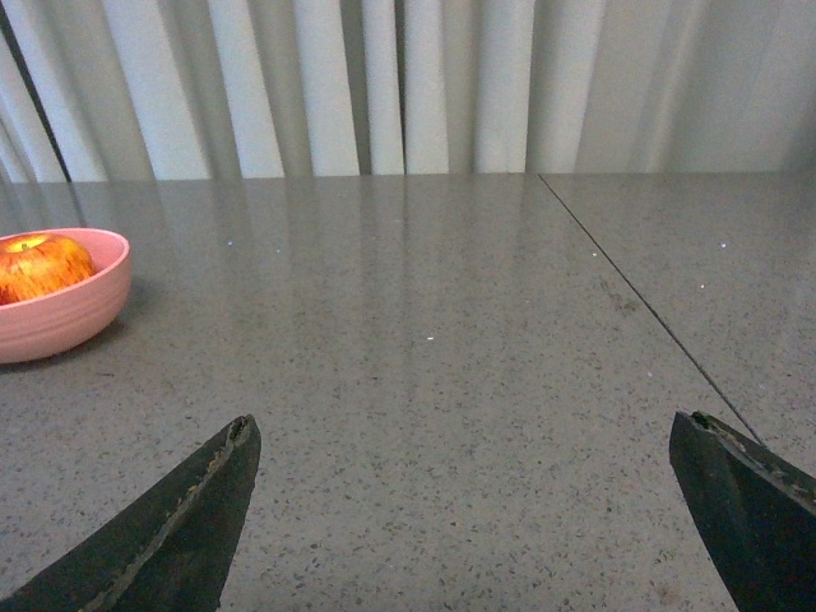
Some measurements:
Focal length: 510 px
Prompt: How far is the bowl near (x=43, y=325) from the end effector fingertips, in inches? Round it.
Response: Approximately 11 inches

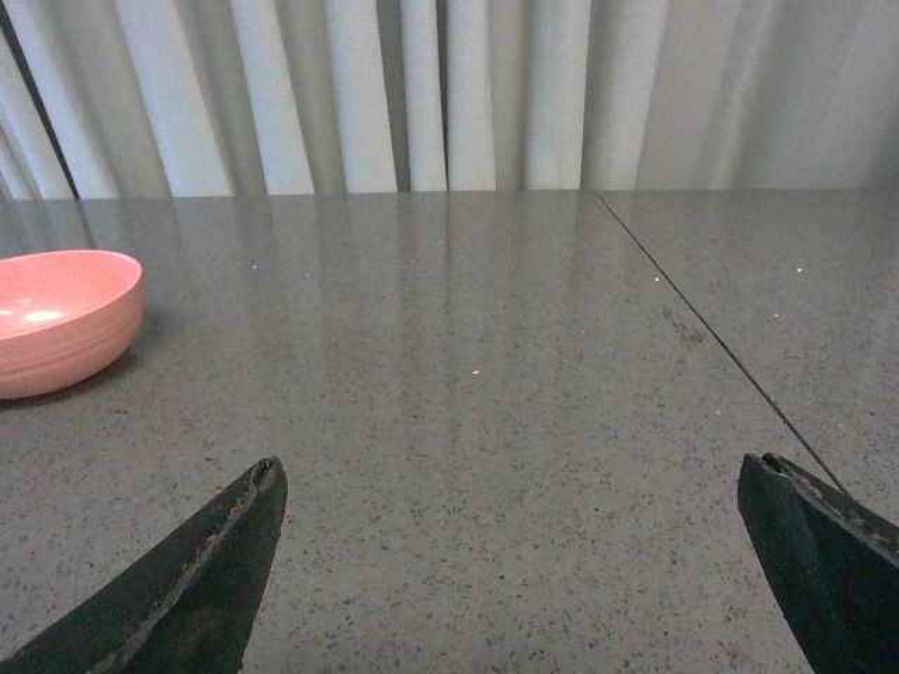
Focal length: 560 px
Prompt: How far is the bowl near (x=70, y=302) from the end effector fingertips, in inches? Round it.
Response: Approximately 16 inches

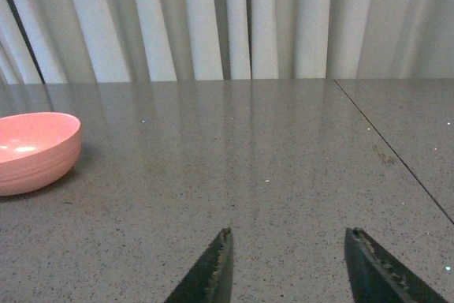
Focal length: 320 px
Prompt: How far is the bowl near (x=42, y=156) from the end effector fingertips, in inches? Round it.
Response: Approximately 11 inches

